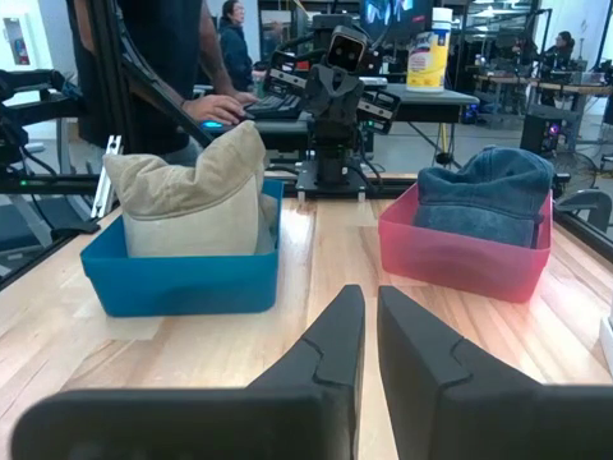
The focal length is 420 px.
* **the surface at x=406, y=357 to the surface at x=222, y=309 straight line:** 0.357 m.
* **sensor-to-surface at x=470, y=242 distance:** 0.419 m.
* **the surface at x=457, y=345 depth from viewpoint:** 0.069 m.
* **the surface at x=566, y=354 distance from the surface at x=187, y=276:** 0.351 m.
